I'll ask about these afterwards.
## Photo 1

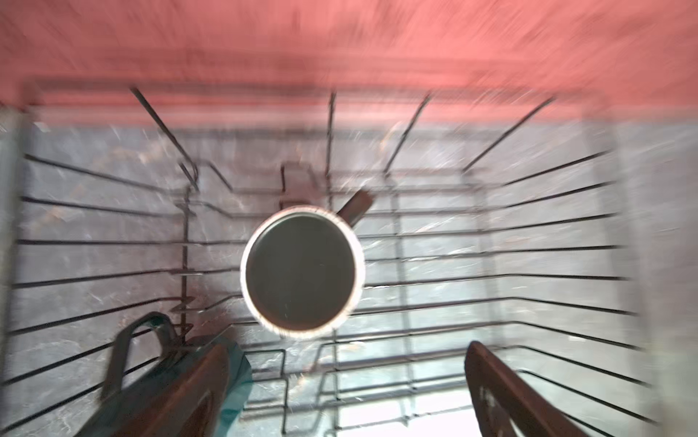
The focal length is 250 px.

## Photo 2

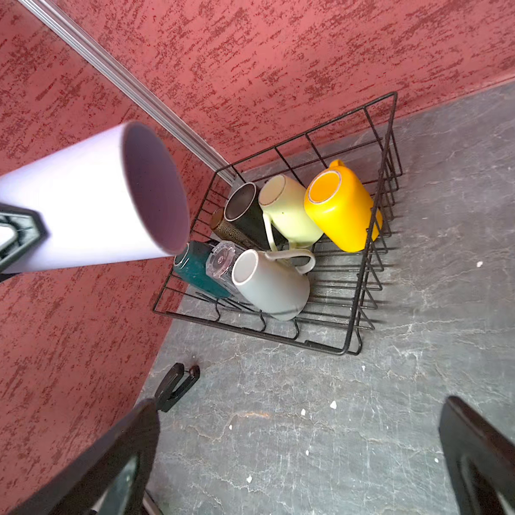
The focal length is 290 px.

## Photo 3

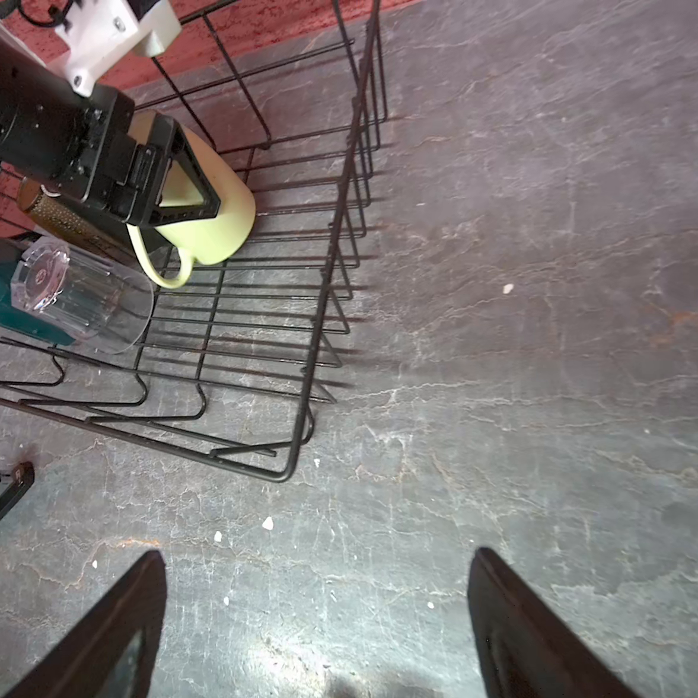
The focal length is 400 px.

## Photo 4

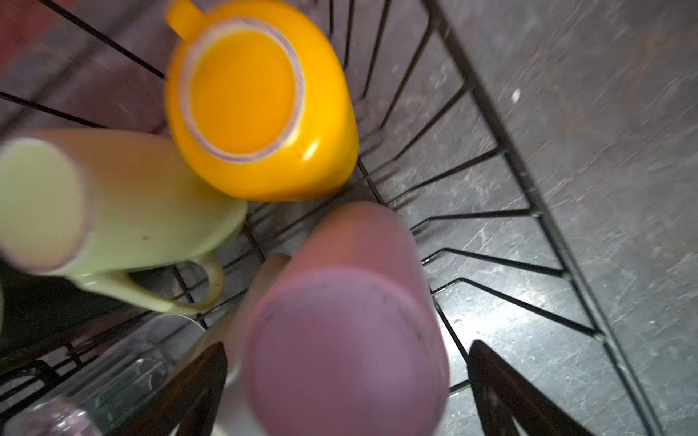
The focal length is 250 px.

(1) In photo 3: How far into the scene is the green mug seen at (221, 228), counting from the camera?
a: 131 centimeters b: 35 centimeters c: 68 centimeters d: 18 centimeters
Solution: b
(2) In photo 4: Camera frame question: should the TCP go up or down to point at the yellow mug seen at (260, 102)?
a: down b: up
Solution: b
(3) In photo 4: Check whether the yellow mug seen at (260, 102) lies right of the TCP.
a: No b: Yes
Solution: a
